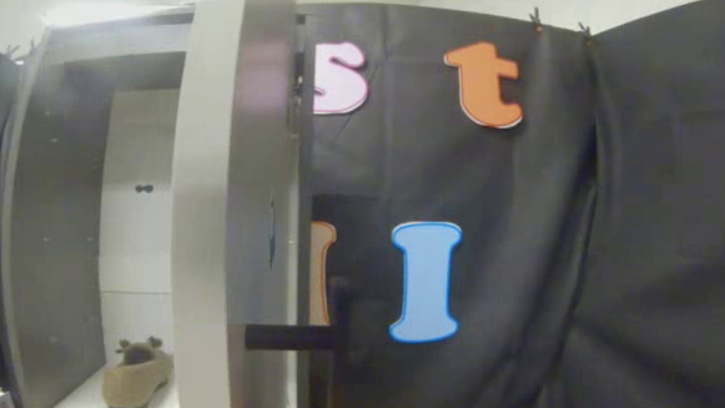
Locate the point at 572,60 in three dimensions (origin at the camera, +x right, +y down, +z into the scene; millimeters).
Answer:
(514, -427, 863)

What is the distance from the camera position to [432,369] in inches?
36.12

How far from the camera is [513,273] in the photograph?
34.46 inches

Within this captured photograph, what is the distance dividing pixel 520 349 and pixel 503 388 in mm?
129

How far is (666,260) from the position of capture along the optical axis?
63.9 cm

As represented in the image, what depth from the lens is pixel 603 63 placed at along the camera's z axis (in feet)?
2.704

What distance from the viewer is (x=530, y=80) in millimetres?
891

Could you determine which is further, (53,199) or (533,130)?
(533,130)

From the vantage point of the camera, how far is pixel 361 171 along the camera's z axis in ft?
3.071

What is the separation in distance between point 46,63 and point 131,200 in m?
0.363

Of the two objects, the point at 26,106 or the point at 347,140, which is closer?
the point at 26,106

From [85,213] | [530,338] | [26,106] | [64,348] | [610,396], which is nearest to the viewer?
[26,106]

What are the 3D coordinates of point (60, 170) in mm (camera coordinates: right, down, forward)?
(-434, -78, 481)

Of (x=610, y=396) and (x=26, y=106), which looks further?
(x=610, y=396)

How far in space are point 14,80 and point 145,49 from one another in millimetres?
906

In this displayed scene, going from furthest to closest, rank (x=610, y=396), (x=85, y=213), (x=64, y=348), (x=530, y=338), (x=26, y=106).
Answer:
(x=530, y=338) > (x=610, y=396) > (x=85, y=213) > (x=64, y=348) > (x=26, y=106)

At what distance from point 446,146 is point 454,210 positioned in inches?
6.60

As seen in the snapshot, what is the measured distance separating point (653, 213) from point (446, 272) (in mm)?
496

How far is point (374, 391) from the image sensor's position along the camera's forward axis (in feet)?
3.020

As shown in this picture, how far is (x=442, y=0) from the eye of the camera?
78.61 inches

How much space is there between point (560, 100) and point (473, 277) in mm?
526

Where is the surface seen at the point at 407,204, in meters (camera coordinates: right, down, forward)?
(0.102, -0.002, 0.926)

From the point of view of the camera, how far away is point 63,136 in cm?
48.0
